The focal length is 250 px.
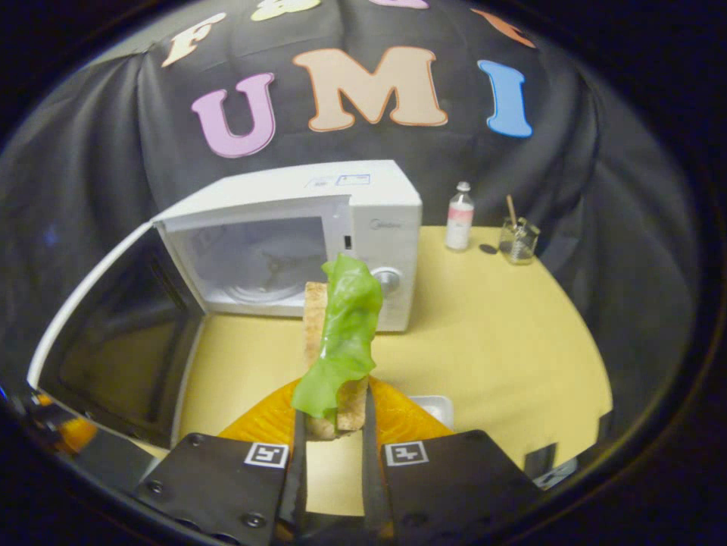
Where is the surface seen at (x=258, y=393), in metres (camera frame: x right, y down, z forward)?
(-0.154, 0.209, 0.300)

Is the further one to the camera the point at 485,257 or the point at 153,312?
the point at 485,257

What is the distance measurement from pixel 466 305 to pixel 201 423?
0.528m

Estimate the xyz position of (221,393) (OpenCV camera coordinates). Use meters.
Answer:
(-0.219, 0.219, 0.291)

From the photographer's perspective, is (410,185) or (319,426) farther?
(410,185)

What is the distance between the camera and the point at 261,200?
276mm

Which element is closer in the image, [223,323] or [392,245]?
[392,245]

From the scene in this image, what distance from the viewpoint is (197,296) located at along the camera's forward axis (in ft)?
1.241

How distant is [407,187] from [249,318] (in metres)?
0.382

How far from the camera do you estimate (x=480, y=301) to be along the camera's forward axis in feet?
1.492

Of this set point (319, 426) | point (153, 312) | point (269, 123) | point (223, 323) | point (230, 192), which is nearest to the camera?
point (319, 426)

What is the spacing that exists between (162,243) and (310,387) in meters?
0.370

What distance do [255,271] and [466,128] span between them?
641 mm

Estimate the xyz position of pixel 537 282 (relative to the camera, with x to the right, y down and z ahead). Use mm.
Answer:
(435, 23, 490)

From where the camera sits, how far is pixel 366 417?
0.092m

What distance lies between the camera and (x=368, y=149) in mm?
564

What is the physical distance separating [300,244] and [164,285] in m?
0.251

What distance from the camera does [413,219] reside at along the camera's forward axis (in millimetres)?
263

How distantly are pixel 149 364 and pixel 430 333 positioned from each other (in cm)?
46.7

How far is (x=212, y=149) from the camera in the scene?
53.4 cm

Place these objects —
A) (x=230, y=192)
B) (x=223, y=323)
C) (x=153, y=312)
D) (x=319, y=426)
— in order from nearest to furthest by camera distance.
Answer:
(x=319, y=426) → (x=153, y=312) → (x=230, y=192) → (x=223, y=323)

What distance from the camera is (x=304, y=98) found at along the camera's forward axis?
1.508 feet

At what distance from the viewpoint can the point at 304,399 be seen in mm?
95
